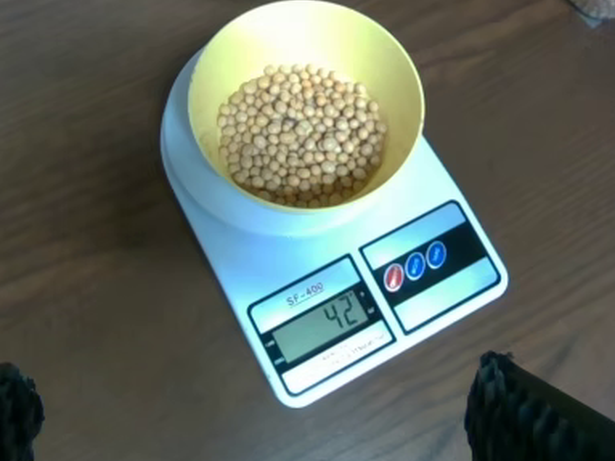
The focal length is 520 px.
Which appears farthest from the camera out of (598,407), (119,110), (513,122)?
(513,122)

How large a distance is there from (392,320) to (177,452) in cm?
14.0

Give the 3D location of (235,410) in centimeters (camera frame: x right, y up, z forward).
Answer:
(-4.2, -10.1, 29.6)

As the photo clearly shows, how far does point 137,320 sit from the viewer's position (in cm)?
30.3

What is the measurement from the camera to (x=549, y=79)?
377 millimetres

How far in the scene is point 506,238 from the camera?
340 mm

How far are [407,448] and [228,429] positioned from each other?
99 mm

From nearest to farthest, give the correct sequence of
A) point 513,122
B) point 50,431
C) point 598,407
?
point 50,431, point 598,407, point 513,122

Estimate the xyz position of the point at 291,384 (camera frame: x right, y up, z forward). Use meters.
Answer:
(-0.010, -0.083, 0.287)

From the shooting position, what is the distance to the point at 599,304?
0.34 m

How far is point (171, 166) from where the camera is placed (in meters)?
0.30

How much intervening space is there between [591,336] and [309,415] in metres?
0.17

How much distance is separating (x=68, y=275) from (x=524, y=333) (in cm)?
27.6

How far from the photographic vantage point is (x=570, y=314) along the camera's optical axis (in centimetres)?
33.1

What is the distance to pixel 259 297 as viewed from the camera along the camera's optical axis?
0.960 feet

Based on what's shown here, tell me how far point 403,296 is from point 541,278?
94 mm

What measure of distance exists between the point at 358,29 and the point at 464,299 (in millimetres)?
163

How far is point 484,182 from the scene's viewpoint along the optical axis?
0.35 m

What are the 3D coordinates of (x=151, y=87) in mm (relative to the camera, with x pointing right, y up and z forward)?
(-108, 99, 348)

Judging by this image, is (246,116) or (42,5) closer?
(246,116)

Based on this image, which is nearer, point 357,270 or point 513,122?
point 357,270

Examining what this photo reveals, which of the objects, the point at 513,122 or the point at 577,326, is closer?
the point at 577,326

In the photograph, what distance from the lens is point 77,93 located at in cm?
34.1
